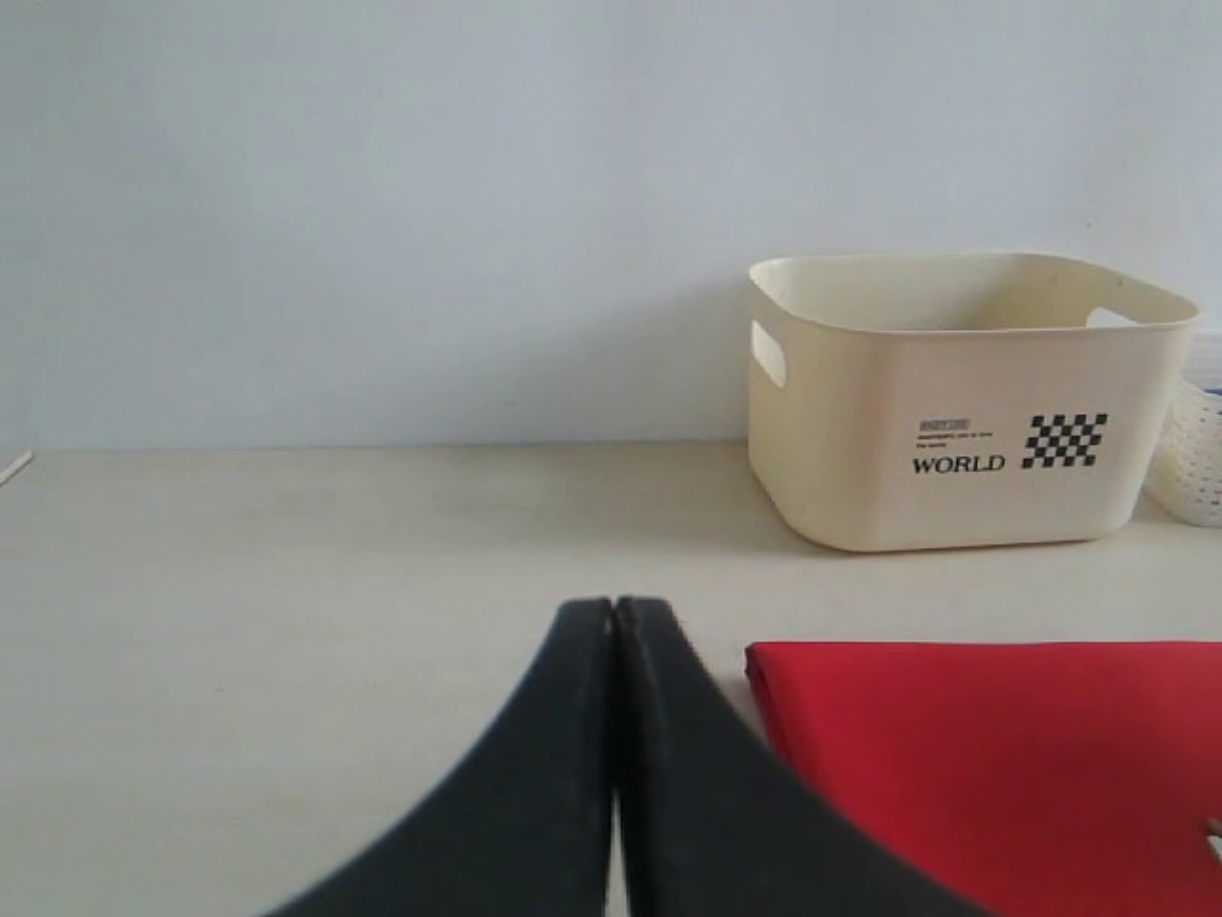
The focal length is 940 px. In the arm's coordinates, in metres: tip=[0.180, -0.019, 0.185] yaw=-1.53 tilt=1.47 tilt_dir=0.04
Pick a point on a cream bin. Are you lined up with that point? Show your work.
Cream bin: pixel (965, 409)
Spot straight below the gripper: below the picture
Error right in the picture ≈ 0.198 m
Error up in the picture ≈ 0.376 m
Picture right, in the arm's axes = (cos(yaw), sin(yaw)) = (cos(-1.53), sin(-1.53)) = (0.041, -0.999)
Picture up, in the arm's axes = (-sin(yaw), cos(yaw)) = (0.999, 0.041)
Move = error right * picture right + error up * picture up = 0.198 * (0.041, -0.999) + 0.376 * (0.999, 0.041) = (0.384, -0.182) m
Target = tip + move = (0.180, -0.019) + (0.384, -0.182) = (0.564, -0.201) m
Length of the move = sqrt(0.384^2 + (-0.182)^2) = 0.425 m
Lined up (within 0.02 m)? 0.425 >= 0.02, so no
